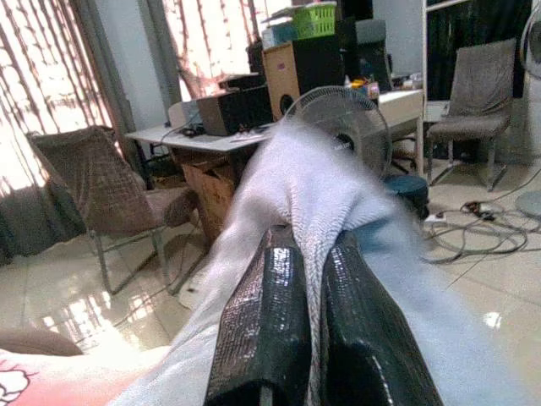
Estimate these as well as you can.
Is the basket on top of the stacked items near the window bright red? No, the basket is green.
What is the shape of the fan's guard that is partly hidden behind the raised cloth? The fan's guard is round.
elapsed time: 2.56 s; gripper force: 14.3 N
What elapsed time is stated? 2.56 s
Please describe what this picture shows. The picture shows dark gripper jaws holding up a pale cloth in a room with a cluttered desk, grey chairs, a fan, curtained windows and cables on a tiled floor.
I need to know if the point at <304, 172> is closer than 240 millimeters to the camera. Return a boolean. True
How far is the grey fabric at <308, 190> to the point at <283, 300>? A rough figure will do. Around 42 millimeters
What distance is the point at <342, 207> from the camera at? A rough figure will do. Around 90 millimeters
